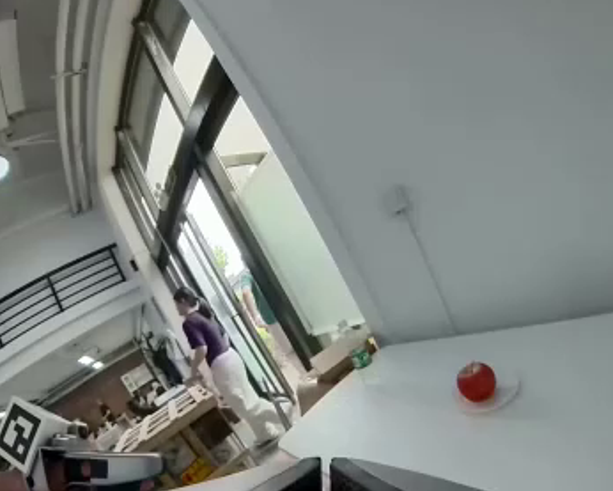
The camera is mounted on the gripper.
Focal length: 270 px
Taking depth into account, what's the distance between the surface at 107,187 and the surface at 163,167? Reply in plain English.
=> They're about 79.5 inches apart.
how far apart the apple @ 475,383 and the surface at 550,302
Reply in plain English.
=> Looks like 18.1 inches.
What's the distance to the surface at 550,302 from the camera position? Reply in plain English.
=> Maybe 23.4 inches.
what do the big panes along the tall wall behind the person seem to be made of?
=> they look like they're made of glass.
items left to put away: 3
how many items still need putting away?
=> 3 items
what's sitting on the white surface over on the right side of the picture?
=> it's an apple on a small plate.
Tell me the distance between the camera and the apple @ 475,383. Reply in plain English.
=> Roughly 15.1 inches from the viewpoint.
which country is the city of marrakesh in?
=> morocco
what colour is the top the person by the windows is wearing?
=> their top is purple.
